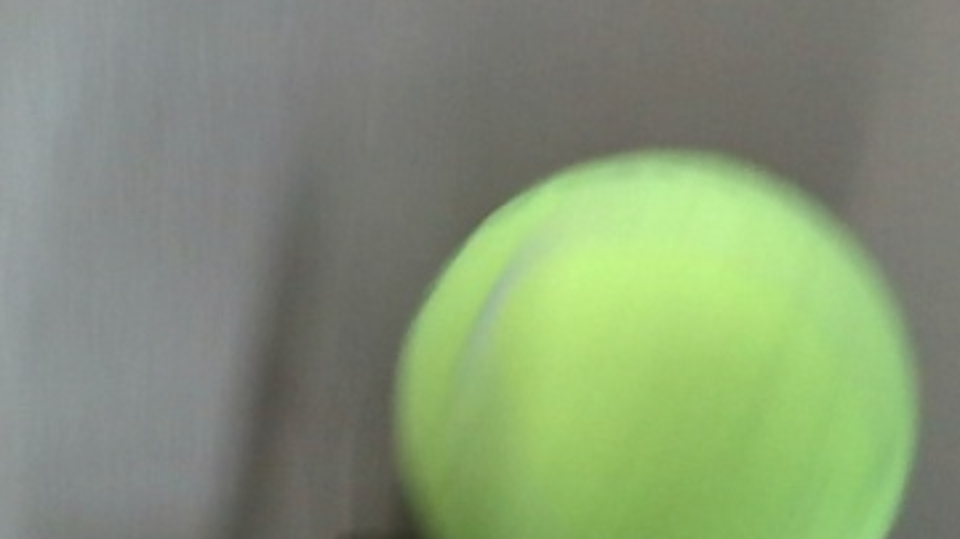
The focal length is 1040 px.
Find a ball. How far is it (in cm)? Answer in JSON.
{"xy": [657, 377], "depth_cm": 15.1}
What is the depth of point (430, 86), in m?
0.16
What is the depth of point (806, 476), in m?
0.15
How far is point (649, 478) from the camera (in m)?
0.15
